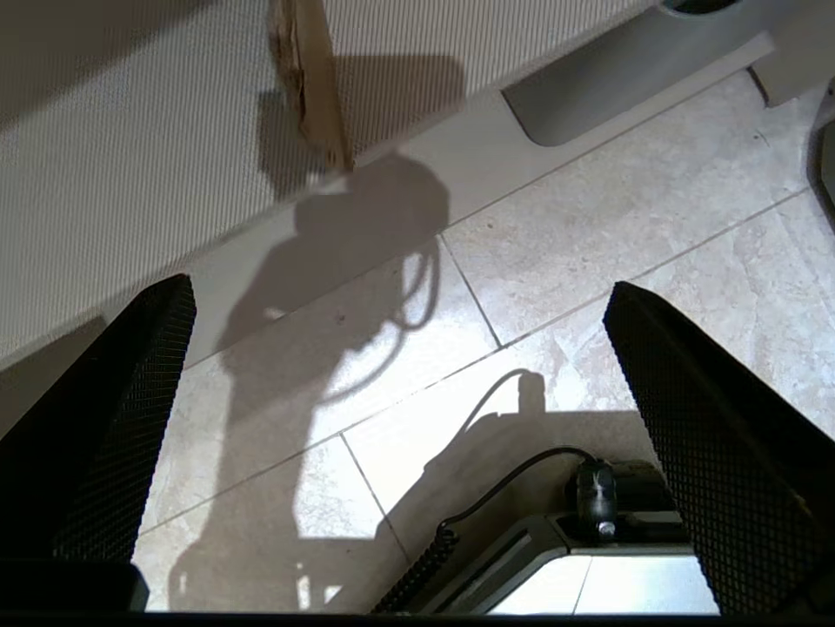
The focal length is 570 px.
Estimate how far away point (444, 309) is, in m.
0.580
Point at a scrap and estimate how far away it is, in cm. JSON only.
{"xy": [310, 79], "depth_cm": 16.6}
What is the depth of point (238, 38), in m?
0.170
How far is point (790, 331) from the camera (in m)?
0.567
